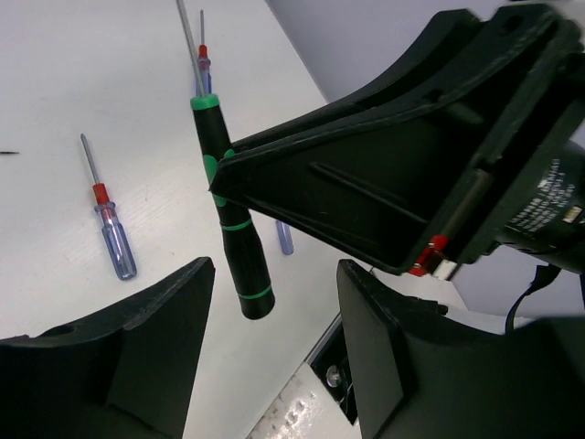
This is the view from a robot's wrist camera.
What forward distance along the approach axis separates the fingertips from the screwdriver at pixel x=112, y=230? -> About 14.1 centimetres
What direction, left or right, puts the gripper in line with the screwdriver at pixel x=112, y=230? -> Left
